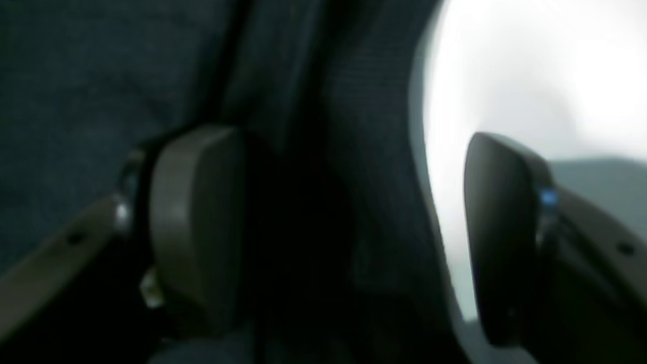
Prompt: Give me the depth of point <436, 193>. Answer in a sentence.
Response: The estimated depth of point <436, 193> from the camera is 0.107 m.

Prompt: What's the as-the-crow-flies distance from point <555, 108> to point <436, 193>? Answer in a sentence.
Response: The vector from point <555, 108> to point <436, 193> has a length of 0.031 m.

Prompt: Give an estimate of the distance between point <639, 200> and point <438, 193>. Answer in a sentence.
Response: Measured point to point, point <639, 200> and point <438, 193> are 0.042 m apart.

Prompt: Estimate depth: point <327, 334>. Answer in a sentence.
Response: In this image, the depth of point <327, 334> is roughly 0.118 m.

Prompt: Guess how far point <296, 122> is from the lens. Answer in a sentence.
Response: In camera coordinates, point <296, 122> has a depth of 0.115 m.

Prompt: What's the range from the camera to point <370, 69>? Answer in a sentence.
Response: The z-distance from the camera to point <370, 69> is 0.107 m.

